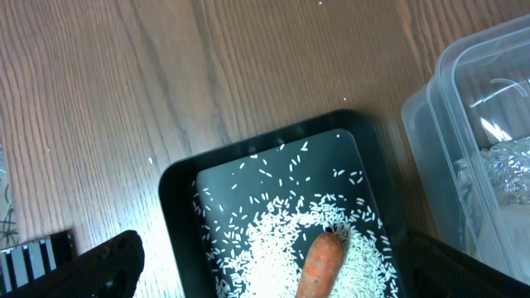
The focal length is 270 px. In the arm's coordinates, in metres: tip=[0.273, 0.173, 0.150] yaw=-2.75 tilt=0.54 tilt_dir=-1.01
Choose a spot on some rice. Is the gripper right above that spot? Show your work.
Rice: pixel (265, 241)
Where the gripper would land: (282, 198)
Offset right in the picture ≈ -0.015 m
Offset up in the picture ≈ -0.040 m
Picture right, in the arm's axes = (cos(yaw), sin(yaw)) = (cos(-2.75), sin(-2.75)) = (-0.924, -0.382)
Picture up, in the arm's axes = (-sin(yaw), cos(yaw)) = (0.382, -0.924)
Move = offset right · picture right + offset up · picture up = -0.015 · (-0.924, -0.382) + (-0.040) · (0.382, -0.924) = (-0.001, 0.043) m
Goal = tip + move = (0.273, 0.173) + (-0.001, 0.043) = (0.272, 0.216) m
Length of the move = √((-0.001)² + 0.043²) = 0.043 m
Lined up (within 0.02 m)? 0.043 ≥ 0.02, so no
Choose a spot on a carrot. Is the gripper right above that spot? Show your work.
Carrot: pixel (319, 266)
Where the gripper would land: (282, 198)
Offset right in the picture ≈ 0.032 m
Offset up in the picture ≈ -0.052 m
Picture right, in the arm's axes = (cos(yaw), sin(yaw)) = (cos(-2.75), sin(-2.75)) = (-0.924, -0.382)
Picture up, in the arm's axes = (-sin(yaw), cos(yaw)) = (0.382, -0.924)
Move = offset right · picture right + offset up · picture up = 0.032 · (-0.924, -0.382) + (-0.052) · (0.382, -0.924) = (-0.049, 0.036) m
Goal = tip + move = (0.273, 0.173) + (-0.049, 0.036) = (0.224, 0.209) m
Length of the move = √((-0.049)² + 0.036²) = 0.061 m
Lined up (within 0.02 m)? 0.061 ≥ 0.02, so no
